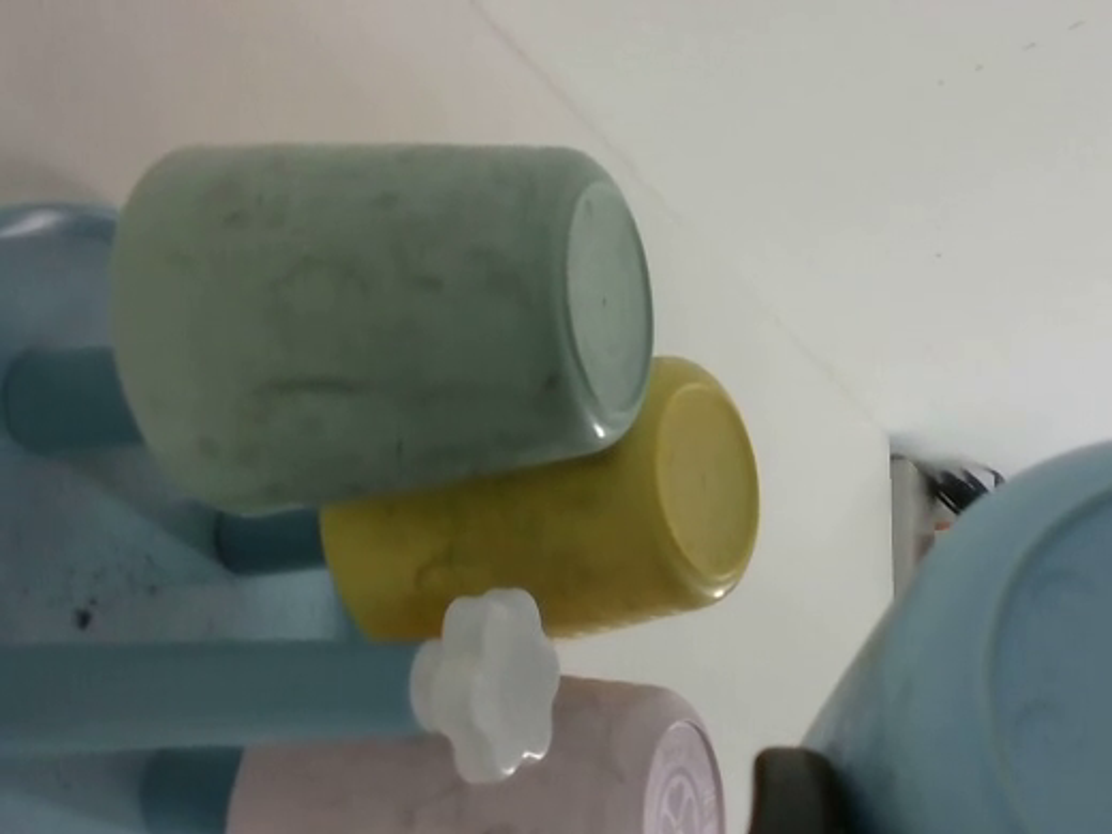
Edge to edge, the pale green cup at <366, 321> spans 7 centimeters.
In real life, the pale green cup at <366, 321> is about 10 centimeters long.
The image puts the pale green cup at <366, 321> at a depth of 23 centimeters.
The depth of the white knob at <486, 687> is 21 centimeters.
